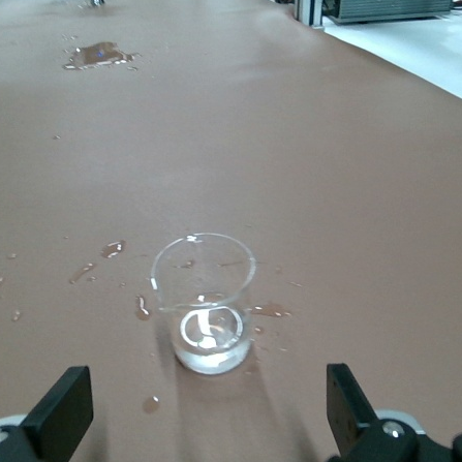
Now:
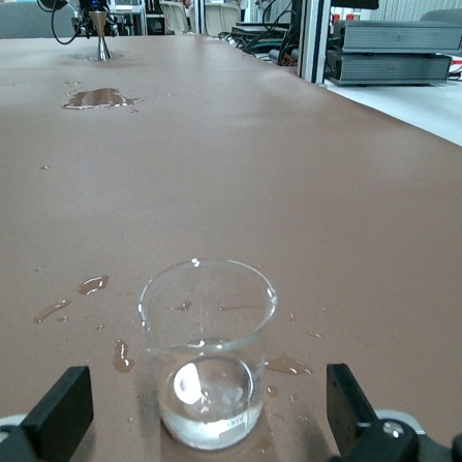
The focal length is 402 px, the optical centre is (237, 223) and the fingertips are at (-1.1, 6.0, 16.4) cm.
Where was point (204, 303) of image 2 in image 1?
[205, 261]
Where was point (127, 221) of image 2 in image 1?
[137, 189]
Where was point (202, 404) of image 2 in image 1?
[203, 343]
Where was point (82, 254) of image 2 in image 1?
[100, 222]
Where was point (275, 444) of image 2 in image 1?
[260, 369]
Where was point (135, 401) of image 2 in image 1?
[155, 341]
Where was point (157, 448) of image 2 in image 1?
[173, 374]
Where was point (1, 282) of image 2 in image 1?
[37, 250]
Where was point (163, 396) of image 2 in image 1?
[175, 338]
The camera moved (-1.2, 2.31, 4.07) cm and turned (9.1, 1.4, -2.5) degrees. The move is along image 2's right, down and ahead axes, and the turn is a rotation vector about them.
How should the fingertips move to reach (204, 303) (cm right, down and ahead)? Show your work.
In image 1: (205, 261)
Lens distortion: small
Corrected for the turn = (205, 261) rotated by (-9.1, -1.4, 2.5) degrees = (191, 325)
Disparity in y = 325 - 303 = 22 px
Pixels from centre = 325 - 223 = 102 px
Depth = (focal length · move down - pixels from centre · move ahead) / disparity = (402 · 2.31 - 102 · 4.07) / 22 = (928.62 - 415.14) / 22 = 513.48 / 22 = 23.3 cm
Right of the camera = (x - centre x) · depth / focal length = (204 - 237) · 23.3 / 402 = -1.9 cm
Down from the camera = (y - centre y) · depth / focal length = (303 - 223) · 23.3 / 402 = 4.6 cm
Offset = (right, down, depth) - fingertips = (-1.9, 4.6, 23.3) - (-1.1, 6.0, 16.4) = (-0.8, -1.4, 6.9) cm
Between the fingers? no
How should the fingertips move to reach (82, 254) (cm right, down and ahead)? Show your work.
In image 1: (100, 222)
Lens distortion: small
Corrected for the turn = (100, 222) rotated by (-9.1, -1.4, 2.5) degrees = (86, 280)
Disparity in y = 280 - 254 = 26 px
Pixels from centre = 280 - 223 = 57 px
Depth = (focal length · move down - pixels from centre · move ahead) / disparity = (402 · 2.31 - 57 · 4.07) / 26 = (928.62 - 231.99) / 26 = 696.63 / 26 = 26.8 cm
Right of the camera = (x - centre x) · depth / focal length = (82 - 237) · 26.8 / 402 = -10.3 cm
Down from the camera = (y - centre y) · depth / focal length = (254 - 223) · 26.8 / 402 = 2.1 cm
Offset = (right, down, depth) - fingertips = (-10.3, 2.1, 26.8) - (-1.1, 6.0, 16.4) = (-9.2, -3.9, 10.4) cm
Between the fingers? no
